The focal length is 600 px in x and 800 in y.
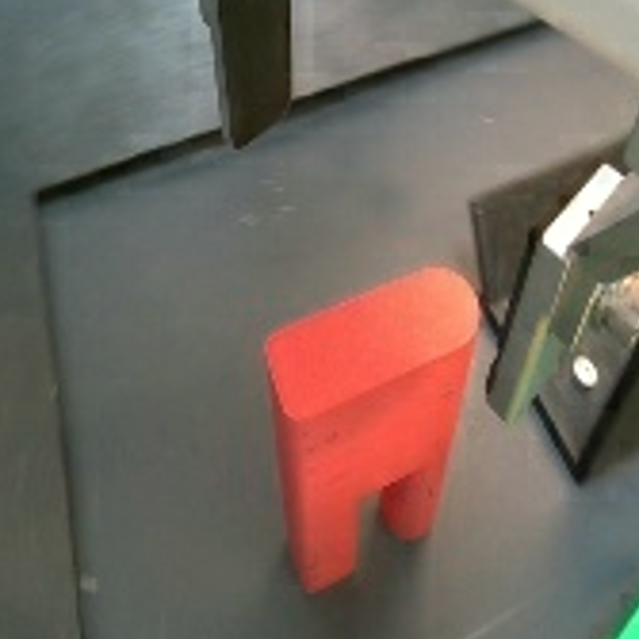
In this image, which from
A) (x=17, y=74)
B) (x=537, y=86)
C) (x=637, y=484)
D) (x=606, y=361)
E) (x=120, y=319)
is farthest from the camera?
(x=537, y=86)

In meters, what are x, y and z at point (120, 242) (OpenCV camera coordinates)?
(-0.108, -0.031, 0.329)

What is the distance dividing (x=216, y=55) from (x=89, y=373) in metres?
0.171

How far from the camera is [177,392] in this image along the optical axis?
28.3 centimetres

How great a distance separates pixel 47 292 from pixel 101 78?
97 millimetres

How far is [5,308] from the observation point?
0.278 m

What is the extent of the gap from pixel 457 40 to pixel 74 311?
10.48 inches

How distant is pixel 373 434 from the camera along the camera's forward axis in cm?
17.9

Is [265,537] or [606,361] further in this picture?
[606,361]

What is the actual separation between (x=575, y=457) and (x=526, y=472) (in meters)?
0.022

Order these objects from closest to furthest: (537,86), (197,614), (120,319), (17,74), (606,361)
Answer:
(197,614), (606,361), (120,319), (17,74), (537,86)

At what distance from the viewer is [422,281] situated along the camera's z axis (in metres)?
0.180

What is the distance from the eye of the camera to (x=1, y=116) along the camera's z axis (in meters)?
0.329

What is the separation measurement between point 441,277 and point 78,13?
0.844ft

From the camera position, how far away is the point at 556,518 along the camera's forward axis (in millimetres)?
249

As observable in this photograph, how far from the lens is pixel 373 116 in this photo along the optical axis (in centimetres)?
37.5

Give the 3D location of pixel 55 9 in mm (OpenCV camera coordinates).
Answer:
(-144, -126, 332)

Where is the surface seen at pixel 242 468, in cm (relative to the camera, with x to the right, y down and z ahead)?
(-3.4, 5.0, 26.4)

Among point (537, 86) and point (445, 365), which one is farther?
point (537, 86)

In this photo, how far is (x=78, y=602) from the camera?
0.772ft

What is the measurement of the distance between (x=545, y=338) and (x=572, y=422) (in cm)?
16.5

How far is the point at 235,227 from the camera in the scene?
13.08 inches

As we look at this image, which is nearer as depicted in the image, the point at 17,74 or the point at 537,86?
the point at 17,74
